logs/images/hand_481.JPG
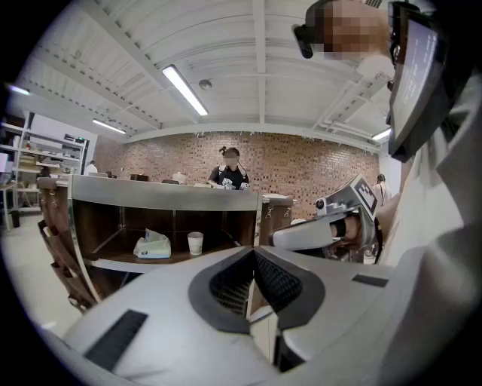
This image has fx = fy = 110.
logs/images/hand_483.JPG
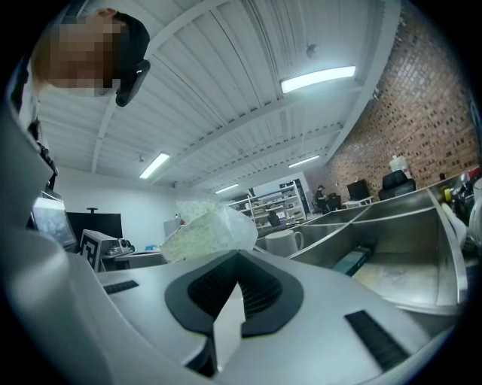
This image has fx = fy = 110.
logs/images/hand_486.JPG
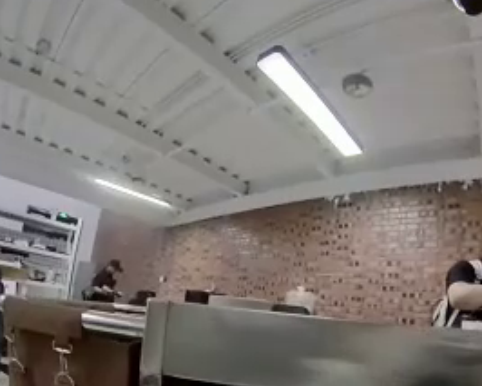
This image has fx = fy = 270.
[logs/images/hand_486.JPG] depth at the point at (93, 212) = 4.20 m
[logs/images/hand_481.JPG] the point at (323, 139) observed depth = 2.06 m
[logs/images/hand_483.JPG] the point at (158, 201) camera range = 2.98 m
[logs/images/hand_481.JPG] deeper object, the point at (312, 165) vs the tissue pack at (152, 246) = the point at (312, 165)
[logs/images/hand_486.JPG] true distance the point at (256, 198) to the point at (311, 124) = 1.35 m
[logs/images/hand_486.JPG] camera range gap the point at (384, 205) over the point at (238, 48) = 0.41 m
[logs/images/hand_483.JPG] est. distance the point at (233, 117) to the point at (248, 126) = 0.39 m
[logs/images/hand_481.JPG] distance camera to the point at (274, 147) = 2.27 m
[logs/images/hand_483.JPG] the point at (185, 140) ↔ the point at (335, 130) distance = 3.58 m
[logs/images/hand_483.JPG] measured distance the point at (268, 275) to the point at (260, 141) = 2.85 m
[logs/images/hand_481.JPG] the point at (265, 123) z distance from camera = 2.29 m
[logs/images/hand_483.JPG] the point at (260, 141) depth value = 2.59 m
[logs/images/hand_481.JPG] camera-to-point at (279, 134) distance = 2.27 m
